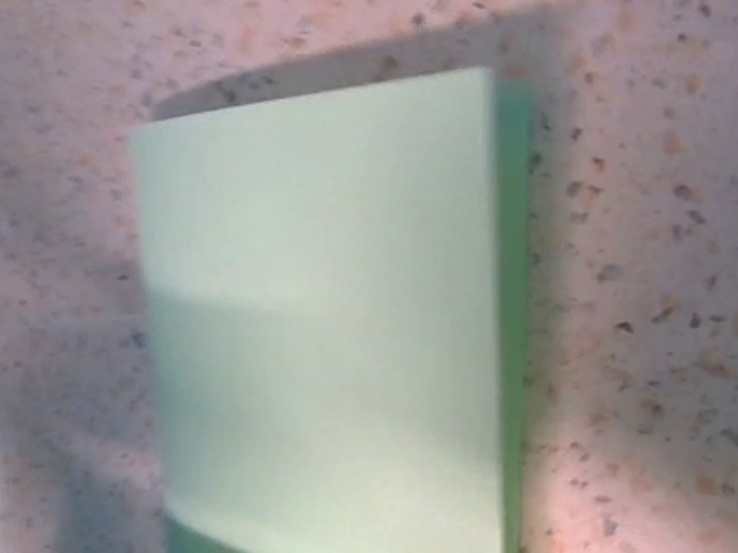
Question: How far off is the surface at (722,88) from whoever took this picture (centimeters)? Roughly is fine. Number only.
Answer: 10

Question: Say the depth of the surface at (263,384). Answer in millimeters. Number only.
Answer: 149

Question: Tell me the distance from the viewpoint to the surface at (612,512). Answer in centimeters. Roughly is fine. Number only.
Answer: 11

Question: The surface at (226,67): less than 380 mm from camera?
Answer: yes

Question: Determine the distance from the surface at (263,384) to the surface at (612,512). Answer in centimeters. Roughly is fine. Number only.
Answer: 7

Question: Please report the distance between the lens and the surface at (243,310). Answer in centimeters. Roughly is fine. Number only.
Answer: 15

